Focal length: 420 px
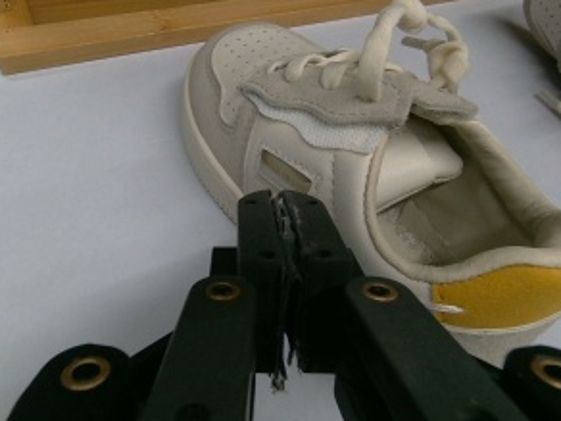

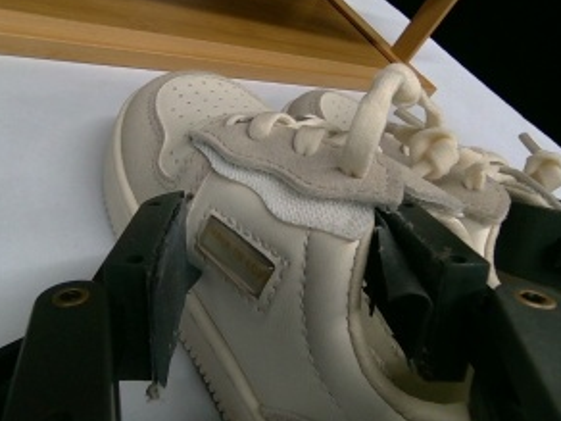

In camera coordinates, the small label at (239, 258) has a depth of 8.7 centimetres.
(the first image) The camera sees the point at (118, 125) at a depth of 17.6 centimetres.
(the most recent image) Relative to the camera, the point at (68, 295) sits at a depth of 6.4 centimetres.
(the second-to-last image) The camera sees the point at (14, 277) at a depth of 13.1 centimetres.
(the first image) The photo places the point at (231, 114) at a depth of 14.5 centimetres.
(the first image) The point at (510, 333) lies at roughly 10.5 centimetres from the camera.
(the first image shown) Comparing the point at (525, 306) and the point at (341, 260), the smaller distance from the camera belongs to the point at (341, 260).
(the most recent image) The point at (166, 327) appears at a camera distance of 7.7 centimetres.
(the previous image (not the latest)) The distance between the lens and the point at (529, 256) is 11.5 centimetres.
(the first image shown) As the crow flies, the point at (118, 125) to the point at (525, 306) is 16.1 centimetres.
